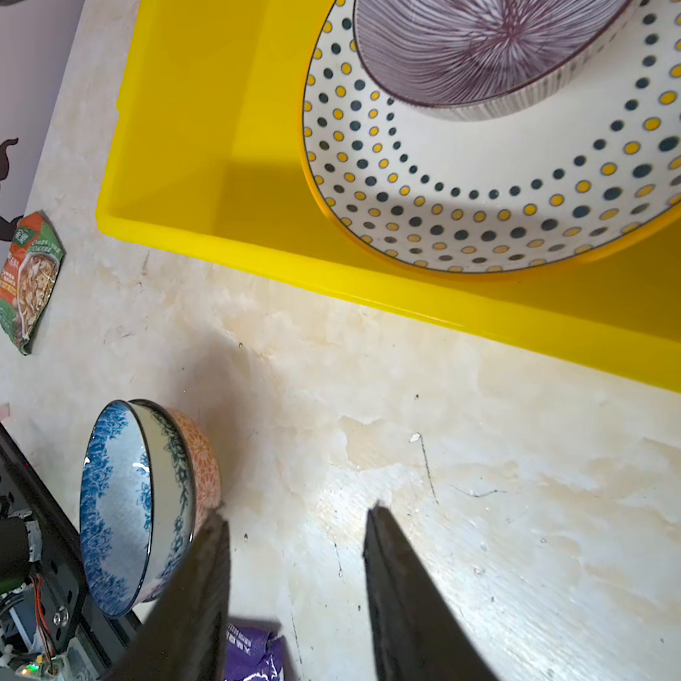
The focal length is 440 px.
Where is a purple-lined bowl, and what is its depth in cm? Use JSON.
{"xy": [491, 0], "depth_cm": 21.1}
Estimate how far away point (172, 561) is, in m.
0.254
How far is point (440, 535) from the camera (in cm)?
23.4
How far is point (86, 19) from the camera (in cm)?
56.3
